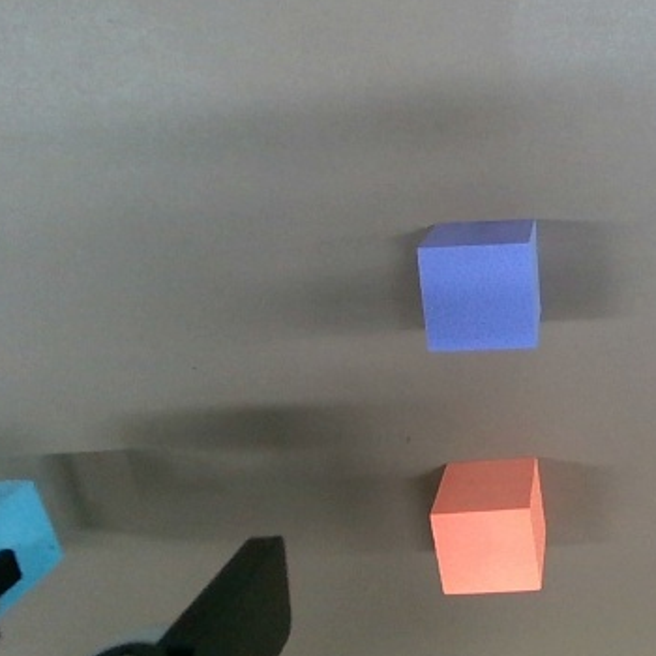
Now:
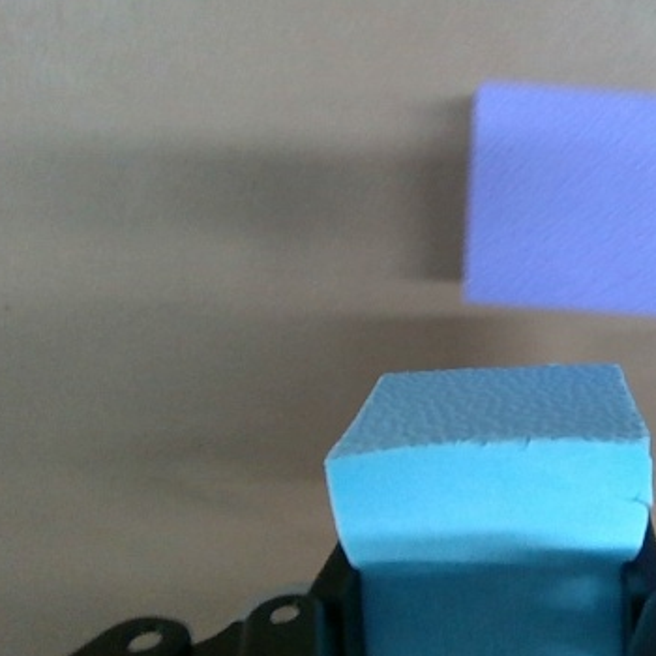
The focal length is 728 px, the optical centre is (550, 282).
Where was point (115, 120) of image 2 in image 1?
[246, 258]
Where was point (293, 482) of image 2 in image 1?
[369, 441]
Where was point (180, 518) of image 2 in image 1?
[309, 467]
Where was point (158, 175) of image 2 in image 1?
[273, 284]
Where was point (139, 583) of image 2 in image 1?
[292, 506]
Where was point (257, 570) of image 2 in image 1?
[356, 493]
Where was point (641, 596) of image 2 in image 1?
on the gripper
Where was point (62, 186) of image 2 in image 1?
[223, 295]
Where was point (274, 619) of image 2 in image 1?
on the gripper
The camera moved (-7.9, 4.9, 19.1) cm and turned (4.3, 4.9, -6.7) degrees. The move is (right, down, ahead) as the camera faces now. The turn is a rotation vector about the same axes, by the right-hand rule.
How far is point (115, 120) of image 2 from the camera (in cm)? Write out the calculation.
In image 1: (246, 258)
Lens distortion: small
With the camera's turn undone = (246, 258) rotated by (-4.3, -4.9, 6.7) degrees = (173, 272)
Shift in y = 272 - 120 = 152 px
Pixels from centre = 272 - 282 = -10 px
Depth = (focal length × move down - pixels from centre × move ahead) / shift = (728 × 4.9 - (-10) × 19.1) / 152 = (3567.2 - (-191)) / 152 = 3758.2 / 152 = 24.7 cm
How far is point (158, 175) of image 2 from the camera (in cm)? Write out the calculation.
In image 1: (273, 284)
Lens distortion: small
With the camera's turn undone = (273, 284) rotated by (-4.3, -4.9, 6.7) degrees = (197, 302)
Shift in y = 302 - 175 = 127 px
Pixels from centre = 302 - 282 = 20 px
Depth = (focal length × move down - pixels from centre × move ahead) / shift = (728 × 4.9 - 20 × 19.1) / 127 = (3567.2 - 382) / 127 = 3185.2 / 127 = 25.1 cm
